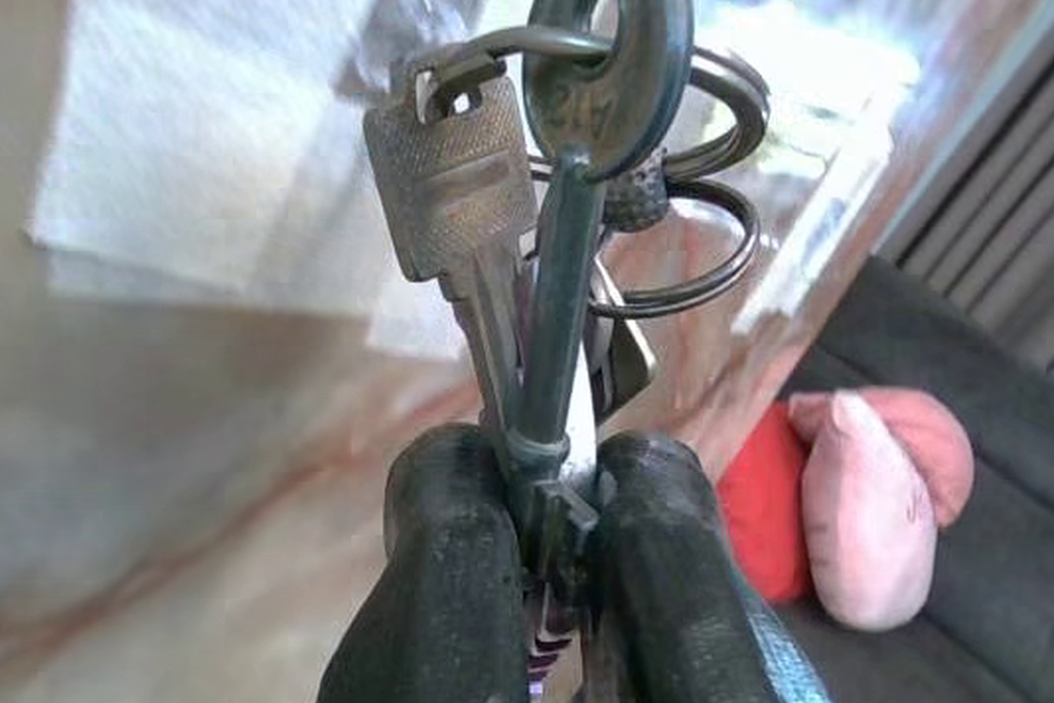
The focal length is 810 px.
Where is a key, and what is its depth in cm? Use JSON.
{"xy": [452, 172], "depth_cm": 8.6}
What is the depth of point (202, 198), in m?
0.108
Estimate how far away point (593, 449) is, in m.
0.090
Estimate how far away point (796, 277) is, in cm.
38.1
